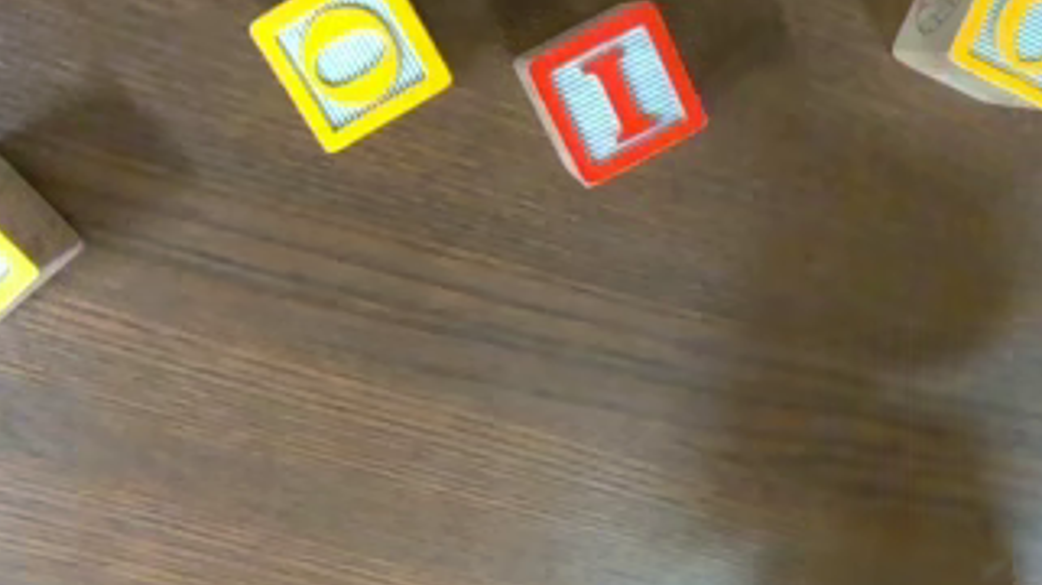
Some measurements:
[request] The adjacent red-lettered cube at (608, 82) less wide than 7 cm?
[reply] Yes.
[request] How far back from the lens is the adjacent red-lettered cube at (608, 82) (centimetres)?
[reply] About 22.0 cm.
